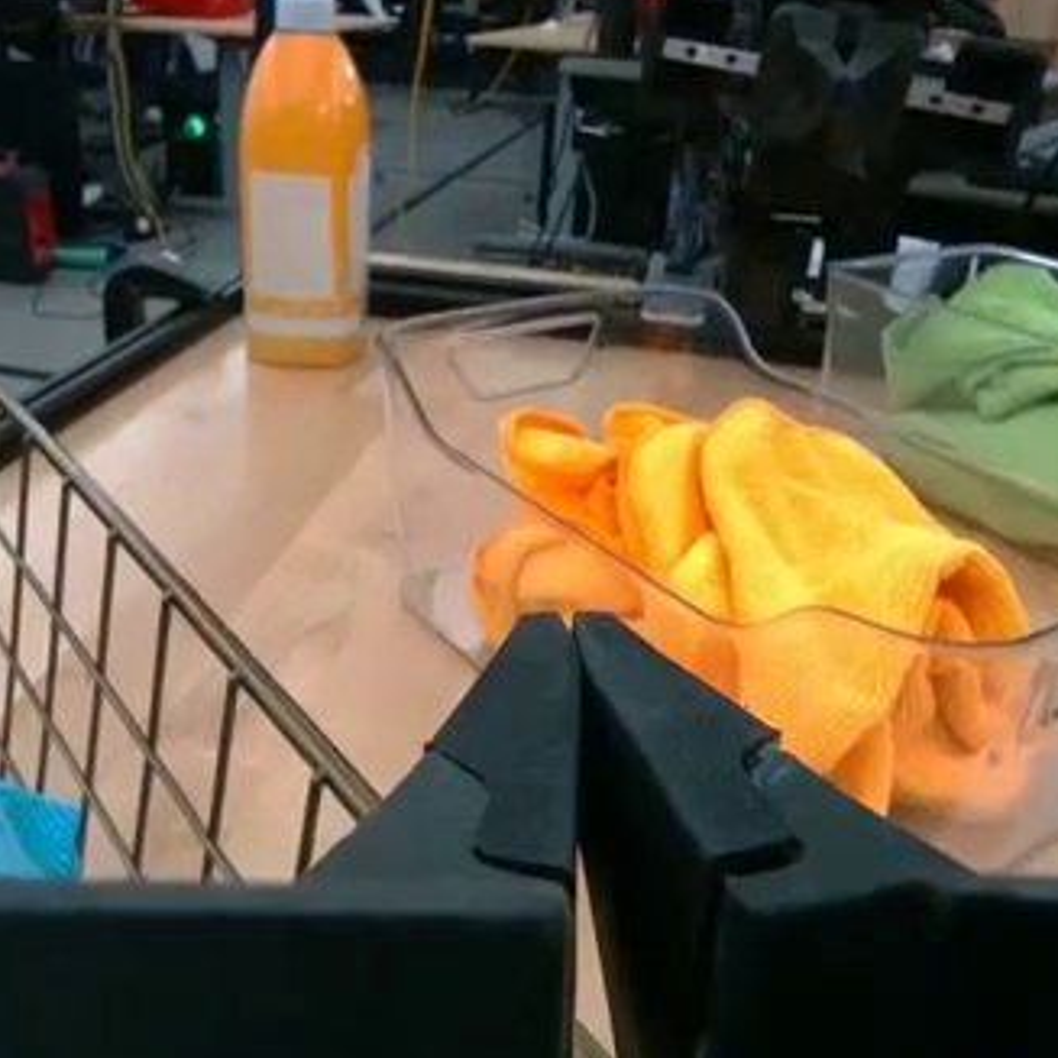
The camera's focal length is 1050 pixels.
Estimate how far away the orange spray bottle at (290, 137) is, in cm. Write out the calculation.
Physical size: about 7.6 cm
Opposite edges: (240, 134), (369, 144)
Size in pixels = sqrt((369 - 240)^2 + (144 - 134)^2) = 129 px
Distance from the camera = focal length * physical size / size in pixels = 1050 * 7.6 / 129 = 61.9 cm
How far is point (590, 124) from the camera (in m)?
1.326
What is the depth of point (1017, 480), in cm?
48.0
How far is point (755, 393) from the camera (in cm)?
66.7
